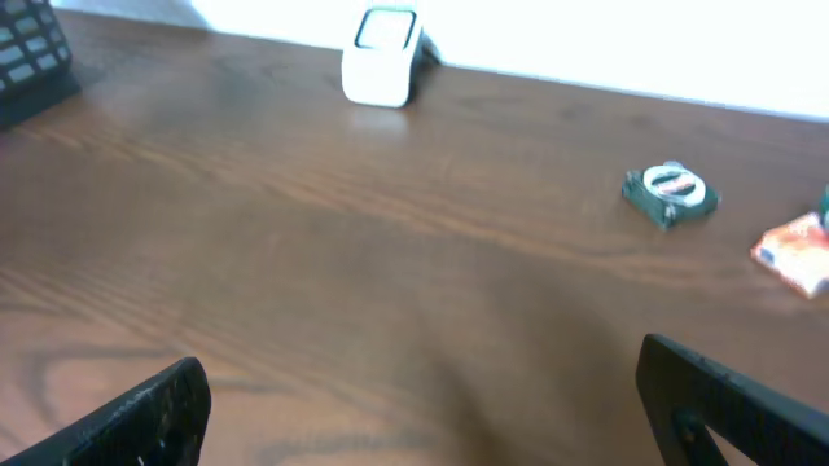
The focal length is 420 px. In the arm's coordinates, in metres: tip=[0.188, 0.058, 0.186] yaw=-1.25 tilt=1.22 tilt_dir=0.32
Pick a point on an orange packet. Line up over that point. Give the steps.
Orange packet: at (794, 253)
Where the gripper would land: below the image
Offset right in the image ~ 0.321 m
Offset up in the image ~ 0.197 m
Image right, in the arm's axes = (cos(yaw), sin(yaw)) = (cos(-1.25), sin(-1.25)) = (0.315, -0.949)
Image up, in the arm's axes = (-sin(yaw), cos(yaw)) = (0.949, 0.315)
Move = offset right * image right + offset up * image up = 0.321 * (0.315, -0.949) + 0.197 * (0.949, 0.315) = (0.288, -0.243) m
New position = tip + move = (0.188, 0.058) + (0.288, -0.243) = (0.476, -0.185) m
Length of the move = sqrt(0.288**2 + (-0.243)**2) = 0.377 m
Lined up before the move (within 0.02 m)? 0.377 >= 0.02, so no
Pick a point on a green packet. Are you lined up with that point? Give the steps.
Green packet: at (670, 194)
Where the gripper would land: below the image
Offset right in the image ~ 0.249 m
Offset up in the image ~ 0.271 m
Image right, in the arm's axes = (cos(yaw), sin(yaw)) = (cos(-1.25), sin(-1.25)) = (0.315, -0.949)
Image up, in the arm's axes = (-sin(yaw), cos(yaw)) = (0.949, 0.315)
Move = offset right * image right + offset up * image up = 0.249 * (0.315, -0.949) + 0.271 * (0.949, 0.315) = (0.336, -0.151) m
New position = tip + move = (0.188, 0.058) + (0.336, -0.151) = (0.524, -0.093) m
Length of the move = sqrt(0.336**2 + (-0.151)**2) = 0.368 m
Lined up (within 0.02 m)? 0.368 >= 0.02, so no
